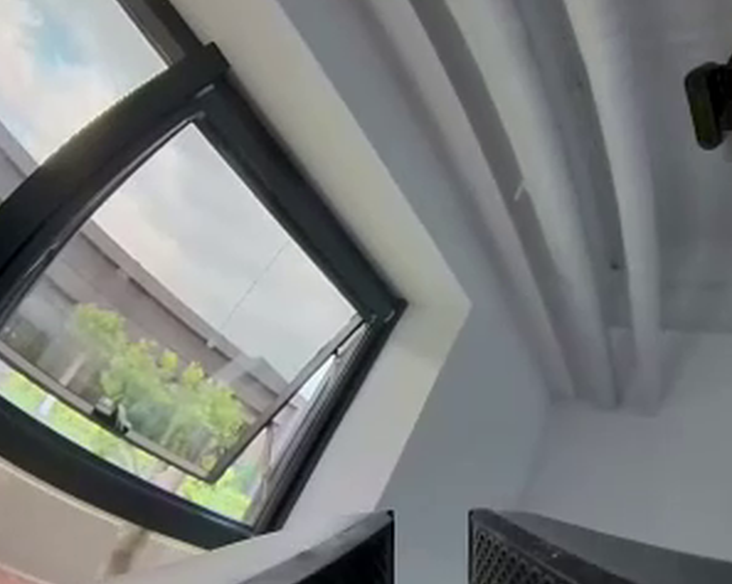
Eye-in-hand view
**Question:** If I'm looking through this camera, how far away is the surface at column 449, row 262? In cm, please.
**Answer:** 100.7

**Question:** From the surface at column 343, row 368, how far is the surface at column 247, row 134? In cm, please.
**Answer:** 70.0

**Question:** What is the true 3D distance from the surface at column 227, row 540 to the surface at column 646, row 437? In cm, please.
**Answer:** 165.9

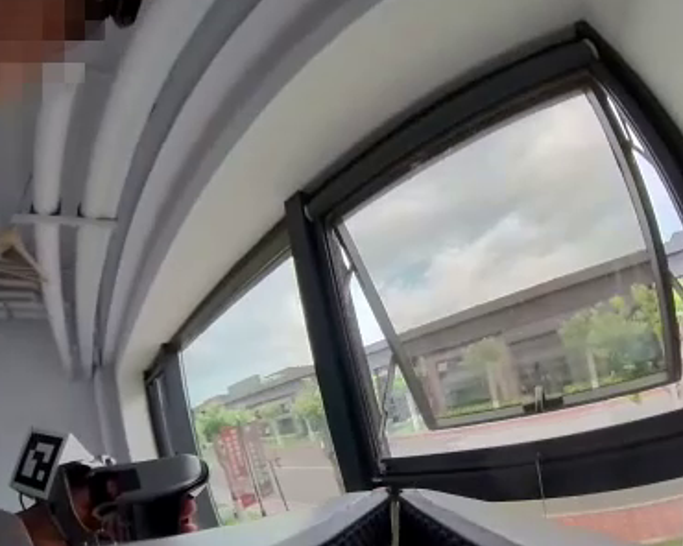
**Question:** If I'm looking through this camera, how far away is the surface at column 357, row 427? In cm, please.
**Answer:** 63.0

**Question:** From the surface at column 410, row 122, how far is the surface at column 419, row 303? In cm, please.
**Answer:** 49.3

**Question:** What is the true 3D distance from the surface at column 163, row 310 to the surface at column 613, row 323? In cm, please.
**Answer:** 188.6

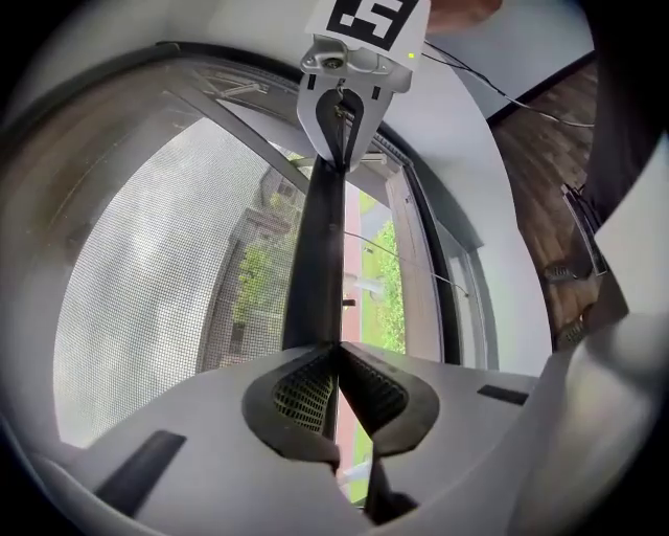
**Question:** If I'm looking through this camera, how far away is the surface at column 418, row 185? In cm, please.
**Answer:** 38.0

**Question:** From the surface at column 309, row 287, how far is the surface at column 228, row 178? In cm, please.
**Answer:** 39.9

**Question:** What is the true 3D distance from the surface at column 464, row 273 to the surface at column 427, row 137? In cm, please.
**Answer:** 85.1

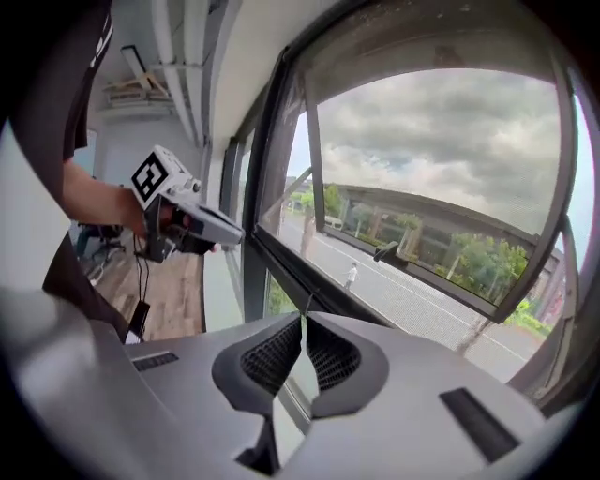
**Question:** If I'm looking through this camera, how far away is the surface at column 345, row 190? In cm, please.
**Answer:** 52.1

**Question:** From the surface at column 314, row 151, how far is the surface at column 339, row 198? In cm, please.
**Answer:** 24.4

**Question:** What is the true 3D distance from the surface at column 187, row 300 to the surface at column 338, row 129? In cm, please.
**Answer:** 175.7

